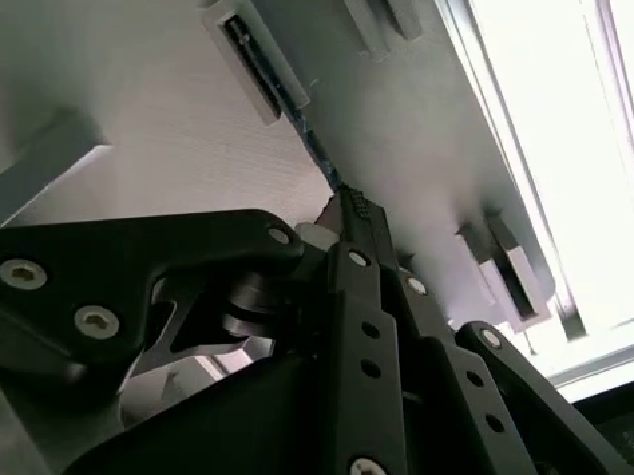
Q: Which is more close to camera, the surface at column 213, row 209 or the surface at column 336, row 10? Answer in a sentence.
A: That would be the surface at column 336, row 10.
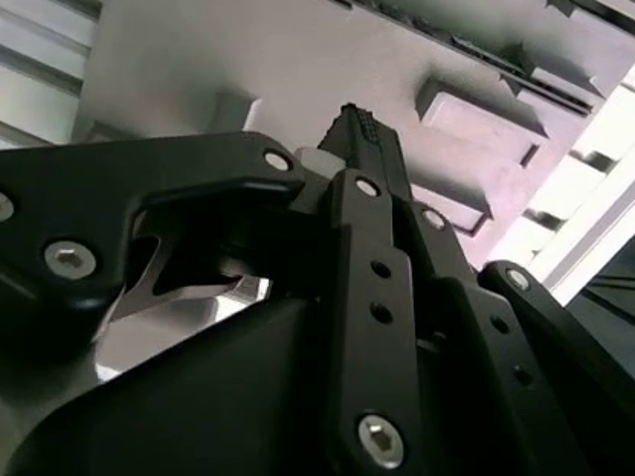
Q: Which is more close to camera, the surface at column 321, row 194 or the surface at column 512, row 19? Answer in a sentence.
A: That would be the surface at column 321, row 194.
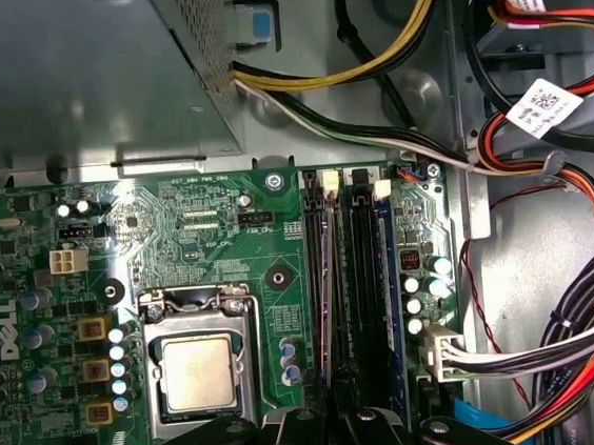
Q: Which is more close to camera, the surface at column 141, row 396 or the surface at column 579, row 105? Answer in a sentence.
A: That would be the surface at column 579, row 105.
